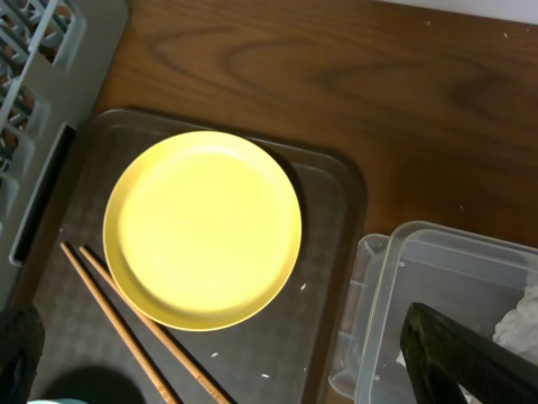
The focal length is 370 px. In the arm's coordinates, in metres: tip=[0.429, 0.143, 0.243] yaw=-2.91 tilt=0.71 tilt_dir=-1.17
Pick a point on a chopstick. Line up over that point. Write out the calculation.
Chopstick: pixel (104, 303)
Going straight down, the gripper lands at: (257, 311)
Error right in the image ~ -0.146 m
Error up in the image ~ 0.006 m
Image right, in the arm's axes = (cos(yaw), sin(yaw)) = (cos(-2.91), sin(-2.91)) = (-0.973, -0.230)
Image up, in the arm's axes = (-sin(yaw), cos(yaw)) = (0.230, -0.973)
Move = error right * image right + error up * image up = -0.146 * (-0.973, -0.230) + 0.006 * (0.230, -0.973) = (0.143, 0.028) m
Target = tip + move = (0.429, 0.143) + (0.143, 0.028) = (0.572, 0.171) m
Distance to move = sqrt(0.143**2 + 0.028**2) = 0.146 m
Already lined up (within 0.02 m)? 0.146 >= 0.02, so no
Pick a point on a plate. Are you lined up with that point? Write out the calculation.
Plate: pixel (202, 219)
Going straight down, the gripper lands at: (257, 311)
Error right in the image ~ -0.052 m
Error up in the image ~ 0.085 m
Image right, in the arm's axes = (cos(yaw), sin(yaw)) = (cos(-2.91), sin(-2.91)) = (-0.973, -0.230)
Image up, in the arm's axes = (-sin(yaw), cos(yaw)) = (0.230, -0.973)
Move = error right * image right + error up * image up = -0.052 * (-0.973, -0.230) + 0.085 * (0.230, -0.973) = (0.070, -0.071) m
Target = tip + move = (0.429, 0.143) + (0.070, -0.071) = (0.499, 0.072) m
Distance to move = sqrt(0.070**2 + (-0.071)**2) = 0.100 m
Lined up (within 0.02 m)? 0.100 >= 0.02, so no
